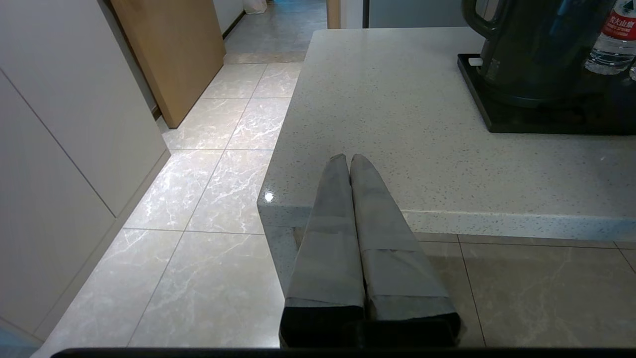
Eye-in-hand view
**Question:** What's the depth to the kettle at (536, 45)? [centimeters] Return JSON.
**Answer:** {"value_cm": 44.7}

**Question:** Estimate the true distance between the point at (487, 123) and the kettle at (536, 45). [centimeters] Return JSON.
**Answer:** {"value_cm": 12.3}

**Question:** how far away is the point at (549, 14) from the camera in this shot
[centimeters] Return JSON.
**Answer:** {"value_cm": 42.1}

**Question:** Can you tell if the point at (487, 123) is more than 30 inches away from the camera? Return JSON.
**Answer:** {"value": false}

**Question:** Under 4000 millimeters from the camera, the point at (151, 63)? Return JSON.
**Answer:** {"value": true}

